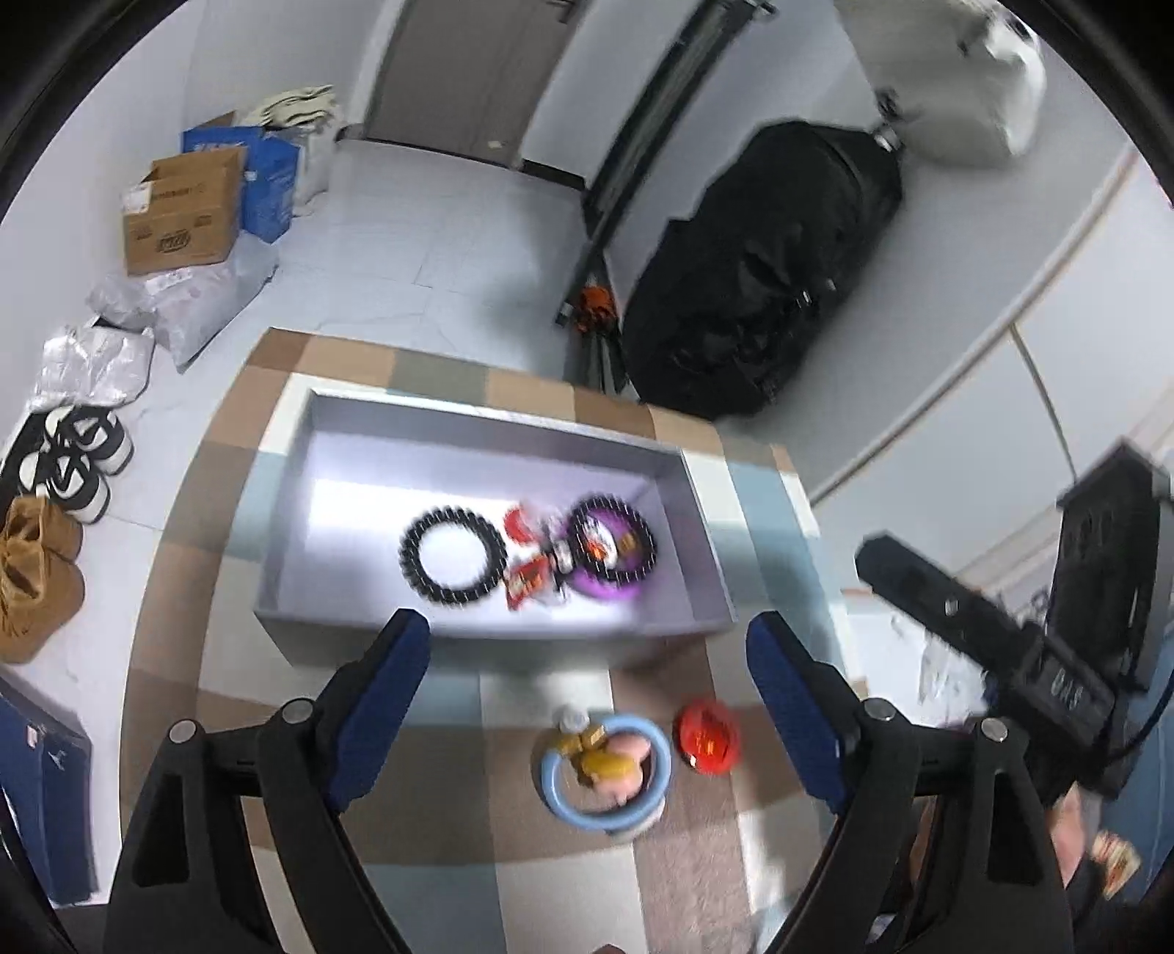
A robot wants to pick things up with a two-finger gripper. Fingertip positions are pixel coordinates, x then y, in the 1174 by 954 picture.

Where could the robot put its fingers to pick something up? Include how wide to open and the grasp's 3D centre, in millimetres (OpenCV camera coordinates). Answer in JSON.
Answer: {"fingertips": [[525, 751], [673, 790]], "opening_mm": 74, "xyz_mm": [8, 119, 171]}

